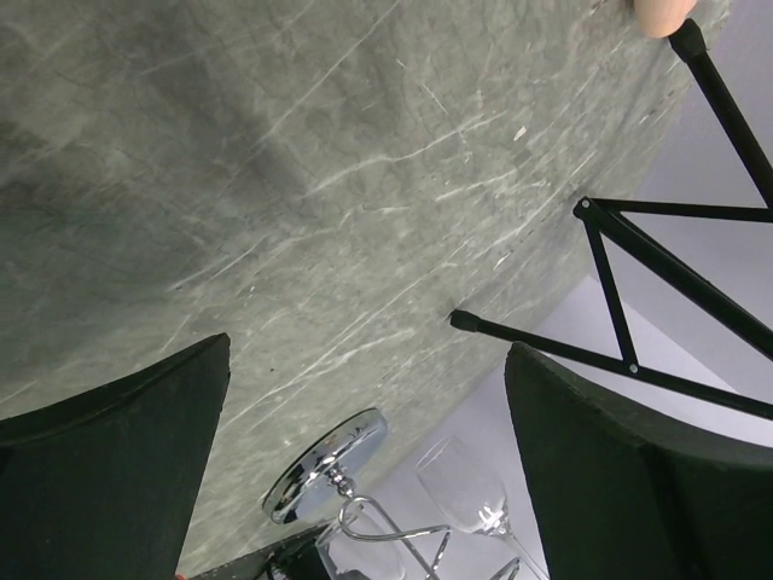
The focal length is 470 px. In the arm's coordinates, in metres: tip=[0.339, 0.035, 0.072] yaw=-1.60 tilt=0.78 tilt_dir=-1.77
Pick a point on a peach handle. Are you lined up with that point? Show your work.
Peach handle: at (661, 17)
Going straight down, the gripper lands at: (250, 235)
Gap right in the image: about 0.241 m
Gap up in the image: about 0.007 m
Image right, in the arm's axes = (cos(yaw), sin(yaw)) = (cos(-1.60), sin(-1.60)) = (-0.029, -1.000)
Image up, in the arm's axes = (-sin(yaw), cos(yaw)) = (1.000, -0.029)
Move = gap right * image right + gap up * image up = 0.241 * (-0.029, -1.000) + 0.007 * (1.000, -0.029) = (0.000, -0.241) m
Goal = tip + move = (0.339, 0.035) + (0.000, -0.241) = (0.339, -0.206) m
Distance to move = sqrt(0.000^2 + (-0.241)^2) = 0.241 m
Lined up (within 0.02 m)? 0.241 >= 0.02, so no
